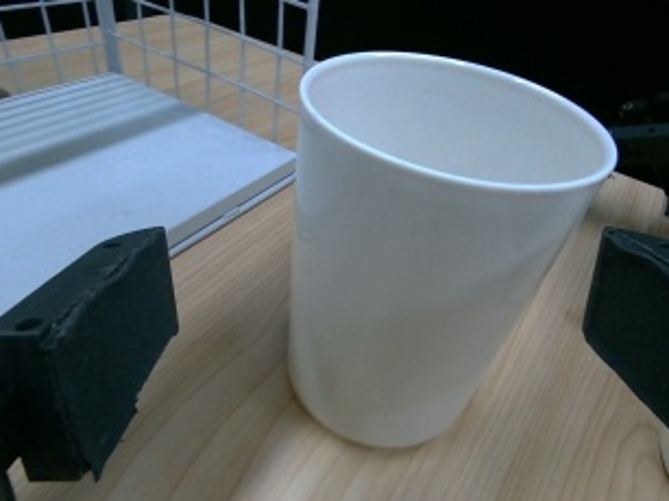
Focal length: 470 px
Please report the distance between the lens and the white cup at (430, 251). Use mm. Tell me briefly.
Relative to the camera, the white cup at (430, 251) sits at a depth of 98 millimetres.
teleop here, will the white cup at (430, 251) fit between the pads at 200 millimetres open?
Yep.
How long does the white cup at (430, 251) measure from end to end? Use mm. Tell me briefly.
From one end to the other, the white cup at (430, 251) is roughly 112 millimetres.
